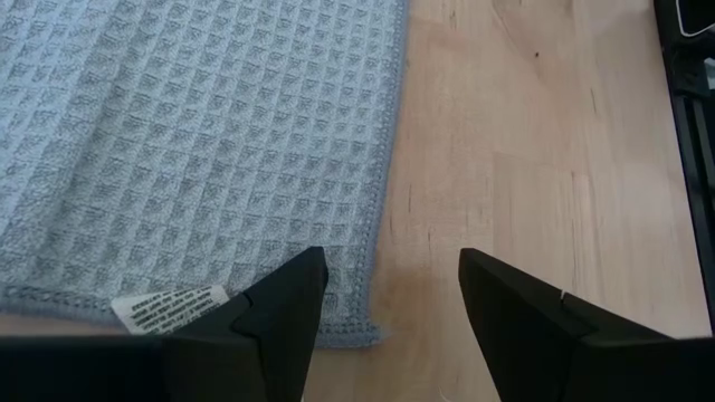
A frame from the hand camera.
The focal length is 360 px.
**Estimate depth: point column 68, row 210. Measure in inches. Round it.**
approximately 4 inches

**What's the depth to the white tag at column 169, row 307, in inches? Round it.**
approximately 4 inches

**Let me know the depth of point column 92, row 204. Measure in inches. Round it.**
approximately 4 inches

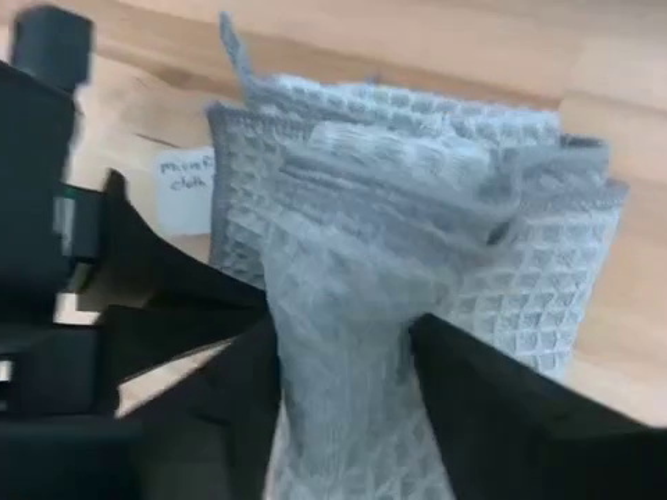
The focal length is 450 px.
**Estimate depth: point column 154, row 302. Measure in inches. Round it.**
approximately 6 inches

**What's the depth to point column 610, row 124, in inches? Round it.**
approximately 5 inches

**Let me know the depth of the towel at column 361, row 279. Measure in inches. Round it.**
approximately 4 inches

